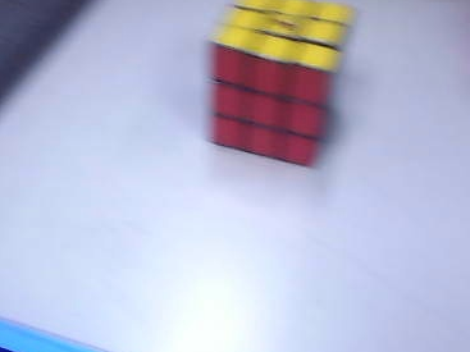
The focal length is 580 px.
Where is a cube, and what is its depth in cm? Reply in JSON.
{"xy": [278, 45], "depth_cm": 26.5}
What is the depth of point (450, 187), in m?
0.28
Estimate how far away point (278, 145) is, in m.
0.29
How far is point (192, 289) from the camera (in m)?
0.24
